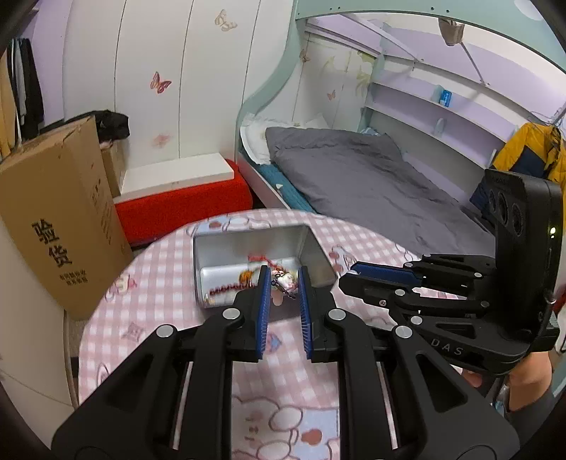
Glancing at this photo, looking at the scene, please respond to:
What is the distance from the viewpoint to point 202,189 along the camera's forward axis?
1052 mm

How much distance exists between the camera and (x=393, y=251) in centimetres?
36.1

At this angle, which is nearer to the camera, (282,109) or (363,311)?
(363,311)

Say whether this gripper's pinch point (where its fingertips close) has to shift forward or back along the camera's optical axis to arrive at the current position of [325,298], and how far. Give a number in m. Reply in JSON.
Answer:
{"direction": "back", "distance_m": 0.039}

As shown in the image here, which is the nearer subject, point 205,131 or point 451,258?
point 451,258

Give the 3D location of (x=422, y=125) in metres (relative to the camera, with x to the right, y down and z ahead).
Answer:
(1.020, -0.683, 1.284)

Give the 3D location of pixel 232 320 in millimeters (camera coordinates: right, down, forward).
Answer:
(-19, 38, 74)

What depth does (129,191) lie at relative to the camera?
877 mm

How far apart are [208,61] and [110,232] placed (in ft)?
3.279

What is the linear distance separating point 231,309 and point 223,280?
7.75 inches

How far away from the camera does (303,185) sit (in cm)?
96.8

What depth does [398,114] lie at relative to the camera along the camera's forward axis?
142.2 cm

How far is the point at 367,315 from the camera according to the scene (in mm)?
251

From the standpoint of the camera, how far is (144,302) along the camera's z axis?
213mm

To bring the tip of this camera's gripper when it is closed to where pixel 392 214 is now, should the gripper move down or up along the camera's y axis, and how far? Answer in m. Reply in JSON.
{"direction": "up", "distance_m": 0.046}

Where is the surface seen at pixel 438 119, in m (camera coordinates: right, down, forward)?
(1.094, -0.698, 1.149)

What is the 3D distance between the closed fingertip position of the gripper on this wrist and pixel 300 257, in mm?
173

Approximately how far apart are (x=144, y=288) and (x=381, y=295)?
0.264 m

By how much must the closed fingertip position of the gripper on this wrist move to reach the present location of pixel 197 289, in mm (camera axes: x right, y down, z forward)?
(-78, 30, 49)

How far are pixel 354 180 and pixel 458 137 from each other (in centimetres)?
92.8

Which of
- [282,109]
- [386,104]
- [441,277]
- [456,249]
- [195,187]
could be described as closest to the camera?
[441,277]

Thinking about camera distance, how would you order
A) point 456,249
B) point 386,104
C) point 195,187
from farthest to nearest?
1. point 386,104
2. point 195,187
3. point 456,249

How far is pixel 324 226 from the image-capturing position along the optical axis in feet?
1.265

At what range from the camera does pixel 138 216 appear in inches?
35.92

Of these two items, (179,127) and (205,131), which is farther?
(205,131)

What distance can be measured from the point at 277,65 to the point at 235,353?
1.466m

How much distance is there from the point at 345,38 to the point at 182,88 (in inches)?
46.43
